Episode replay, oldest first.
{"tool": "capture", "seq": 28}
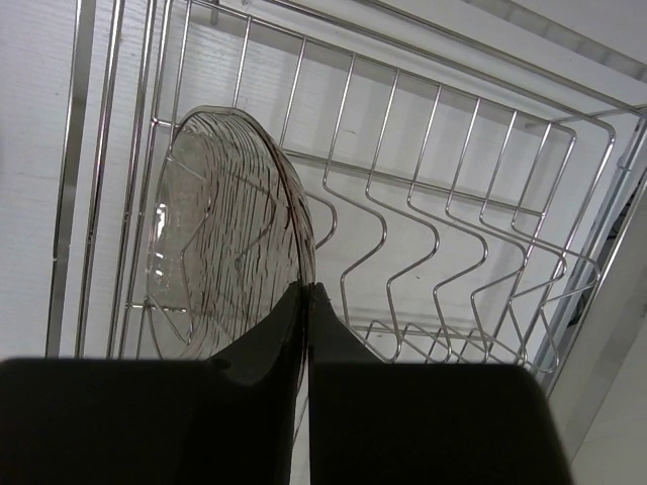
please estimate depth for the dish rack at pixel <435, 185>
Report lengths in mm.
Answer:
292
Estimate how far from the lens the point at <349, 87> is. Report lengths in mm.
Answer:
252
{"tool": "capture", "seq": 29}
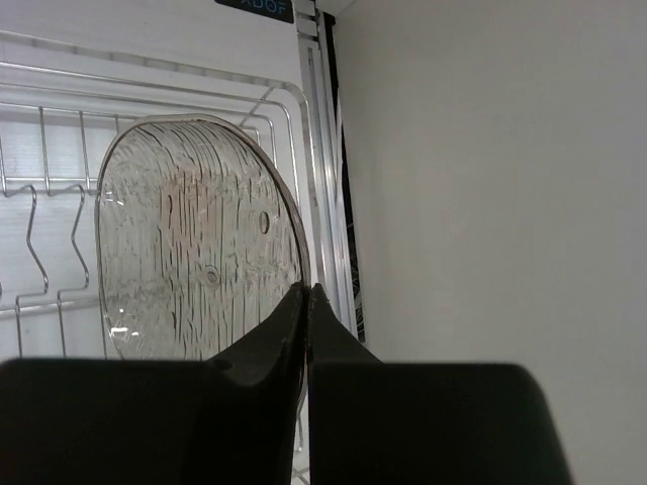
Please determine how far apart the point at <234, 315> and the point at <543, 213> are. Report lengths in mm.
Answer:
330
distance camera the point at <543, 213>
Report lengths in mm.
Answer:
383
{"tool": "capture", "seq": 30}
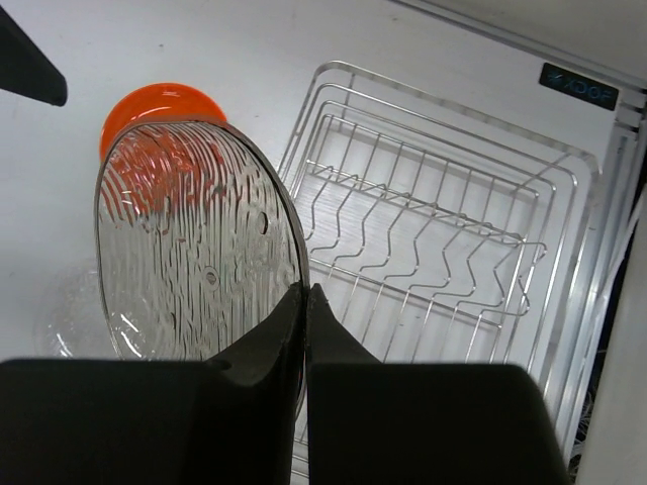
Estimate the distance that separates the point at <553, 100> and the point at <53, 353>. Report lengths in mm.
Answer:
698
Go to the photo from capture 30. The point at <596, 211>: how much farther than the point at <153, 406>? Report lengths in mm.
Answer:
485
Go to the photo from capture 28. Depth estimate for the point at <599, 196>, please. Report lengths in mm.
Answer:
349
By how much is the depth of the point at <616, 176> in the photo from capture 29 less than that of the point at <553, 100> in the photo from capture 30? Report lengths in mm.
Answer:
190
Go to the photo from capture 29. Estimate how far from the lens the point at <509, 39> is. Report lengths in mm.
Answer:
395
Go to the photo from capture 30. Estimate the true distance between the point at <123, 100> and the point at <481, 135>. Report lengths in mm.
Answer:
440
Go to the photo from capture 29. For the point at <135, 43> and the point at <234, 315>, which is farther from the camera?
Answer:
point at <135, 43>
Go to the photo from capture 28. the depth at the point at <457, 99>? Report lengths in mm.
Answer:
275
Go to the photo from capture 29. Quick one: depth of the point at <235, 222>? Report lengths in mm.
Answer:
177
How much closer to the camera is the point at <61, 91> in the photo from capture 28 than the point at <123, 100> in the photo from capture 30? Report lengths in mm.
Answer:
246
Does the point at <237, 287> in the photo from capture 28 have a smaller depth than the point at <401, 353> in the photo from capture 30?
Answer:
yes
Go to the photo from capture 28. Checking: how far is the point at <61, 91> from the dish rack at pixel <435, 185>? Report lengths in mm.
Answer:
241
